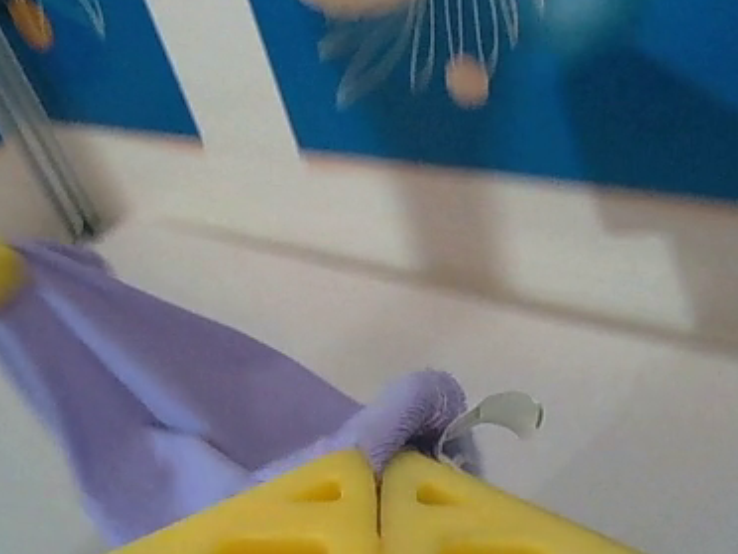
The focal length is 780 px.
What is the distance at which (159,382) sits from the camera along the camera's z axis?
316 mm

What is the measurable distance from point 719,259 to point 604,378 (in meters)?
0.12

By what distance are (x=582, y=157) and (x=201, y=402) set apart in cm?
36.6

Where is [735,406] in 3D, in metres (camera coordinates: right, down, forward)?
(0.263, 0.092, 0.565)

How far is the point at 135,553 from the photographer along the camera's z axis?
0.231 ft

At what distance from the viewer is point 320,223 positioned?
2.551ft

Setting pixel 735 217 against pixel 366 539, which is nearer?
pixel 366 539

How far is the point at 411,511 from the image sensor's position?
0.256 ft

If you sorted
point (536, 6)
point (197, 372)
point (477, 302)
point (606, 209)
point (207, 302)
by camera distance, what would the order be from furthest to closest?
point (207, 302)
point (477, 302)
point (606, 209)
point (536, 6)
point (197, 372)

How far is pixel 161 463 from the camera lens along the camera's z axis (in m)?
0.31

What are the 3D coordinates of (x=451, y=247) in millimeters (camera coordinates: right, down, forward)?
(74, -27, 704)

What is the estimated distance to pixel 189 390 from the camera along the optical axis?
31.7 cm

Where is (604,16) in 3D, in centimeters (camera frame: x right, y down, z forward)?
(15.2, -16.7, 48.8)

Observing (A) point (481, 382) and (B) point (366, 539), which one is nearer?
(B) point (366, 539)

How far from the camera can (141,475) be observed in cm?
31.1

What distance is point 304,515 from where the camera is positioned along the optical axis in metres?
0.08

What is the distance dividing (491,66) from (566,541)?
1.705 feet

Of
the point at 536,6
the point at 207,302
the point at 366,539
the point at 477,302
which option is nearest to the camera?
the point at 366,539

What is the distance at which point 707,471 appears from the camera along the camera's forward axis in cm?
53.3

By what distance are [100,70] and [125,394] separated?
57.4cm

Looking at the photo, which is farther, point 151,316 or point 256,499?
point 151,316

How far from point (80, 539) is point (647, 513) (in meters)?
0.42

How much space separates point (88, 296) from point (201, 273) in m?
0.51
